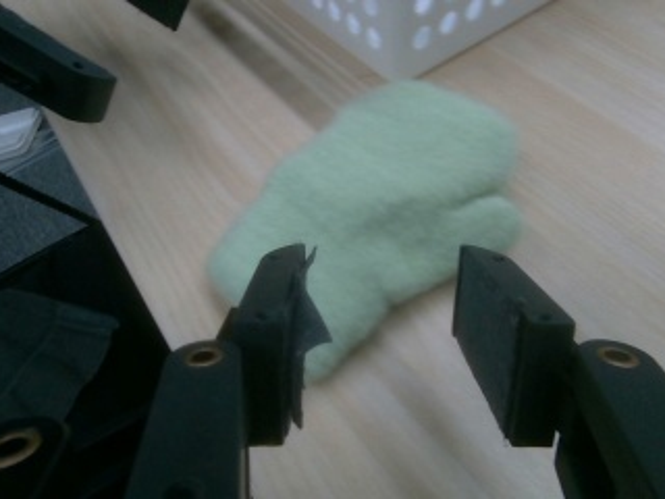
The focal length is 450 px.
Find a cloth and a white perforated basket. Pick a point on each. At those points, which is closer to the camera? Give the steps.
Cloth: at (385, 194), depth ≈ 14.3 cm
White perforated basket: at (404, 36), depth ≈ 18.3 cm
Compare the depths: 14.3 < 18.3
Closer: cloth
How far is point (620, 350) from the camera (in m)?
0.068
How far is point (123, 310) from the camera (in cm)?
25.0
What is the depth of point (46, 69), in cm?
14.6
